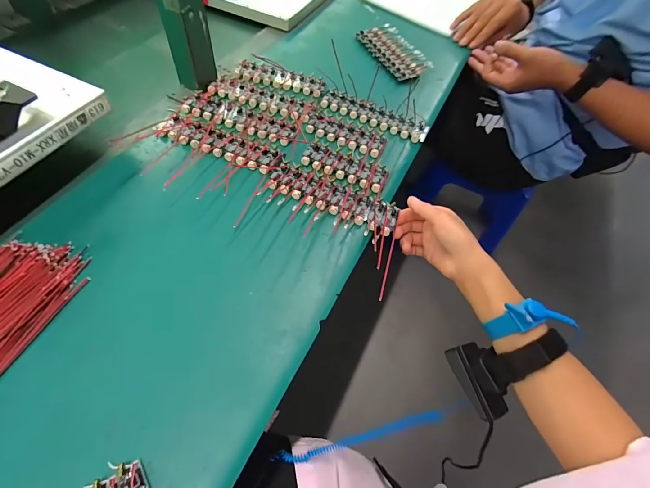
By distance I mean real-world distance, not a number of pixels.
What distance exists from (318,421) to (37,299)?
2.926 ft

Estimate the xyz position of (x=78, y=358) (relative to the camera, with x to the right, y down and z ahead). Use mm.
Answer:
(-223, 103, 292)

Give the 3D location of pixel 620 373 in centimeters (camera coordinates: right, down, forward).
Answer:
(100.4, 43.9, 109.8)

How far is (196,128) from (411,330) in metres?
0.932

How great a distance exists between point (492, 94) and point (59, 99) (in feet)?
2.531

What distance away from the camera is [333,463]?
0.397 meters

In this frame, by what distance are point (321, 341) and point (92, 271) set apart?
83.4 centimetres

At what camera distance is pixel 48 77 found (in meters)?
0.351

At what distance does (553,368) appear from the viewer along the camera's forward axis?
0.284 m

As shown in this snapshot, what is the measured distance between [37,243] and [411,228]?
0.394m

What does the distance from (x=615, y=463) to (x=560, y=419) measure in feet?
0.163

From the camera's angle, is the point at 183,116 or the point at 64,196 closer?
the point at 64,196

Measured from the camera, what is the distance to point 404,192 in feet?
3.269

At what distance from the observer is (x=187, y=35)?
412 mm

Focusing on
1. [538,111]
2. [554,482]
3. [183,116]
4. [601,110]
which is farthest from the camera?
[538,111]

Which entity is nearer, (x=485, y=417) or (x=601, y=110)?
(x=485, y=417)

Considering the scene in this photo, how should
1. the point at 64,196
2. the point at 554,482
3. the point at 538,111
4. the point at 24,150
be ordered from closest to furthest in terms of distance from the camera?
the point at 554,482
the point at 24,150
the point at 64,196
the point at 538,111

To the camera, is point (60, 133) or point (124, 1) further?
point (124, 1)

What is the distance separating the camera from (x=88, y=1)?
60.9cm

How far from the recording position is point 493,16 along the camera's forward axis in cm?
60.5

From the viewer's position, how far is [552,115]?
0.657m

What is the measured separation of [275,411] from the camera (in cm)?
26.9

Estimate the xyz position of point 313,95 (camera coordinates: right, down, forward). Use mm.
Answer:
(-18, -226, 491)
